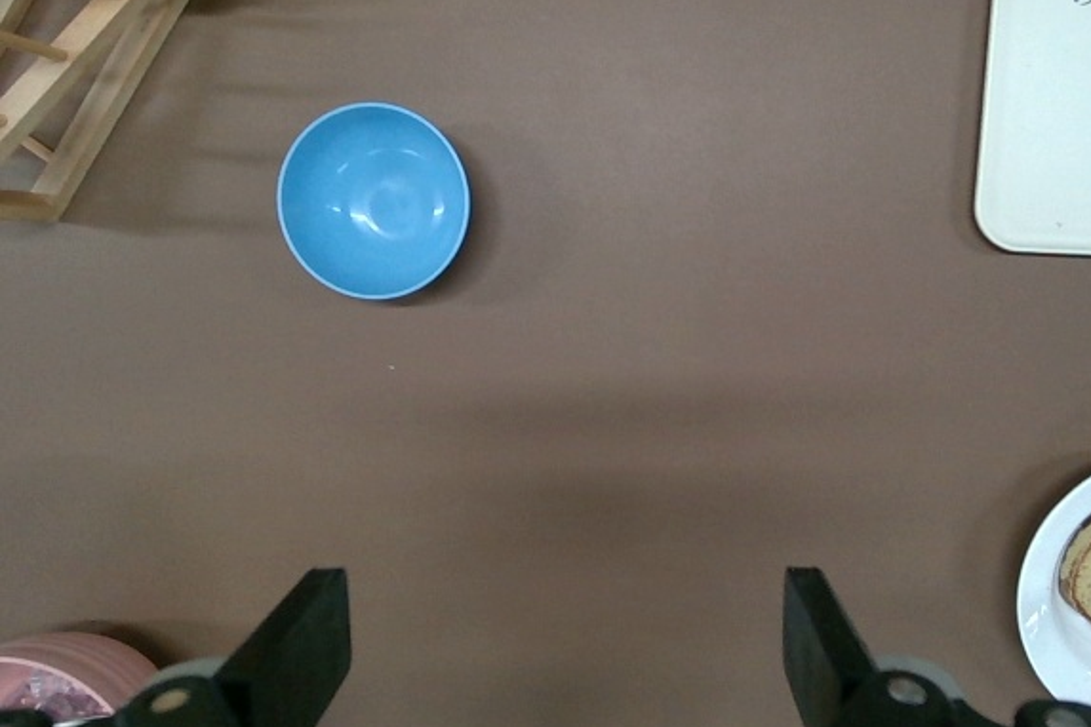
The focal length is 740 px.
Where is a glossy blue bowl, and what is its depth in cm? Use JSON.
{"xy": [374, 191], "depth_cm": 54.7}
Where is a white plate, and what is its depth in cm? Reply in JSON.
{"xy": [1080, 667], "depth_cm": 54.1}
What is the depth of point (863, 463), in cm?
55.7
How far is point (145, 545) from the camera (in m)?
0.587
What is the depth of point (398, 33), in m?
0.544
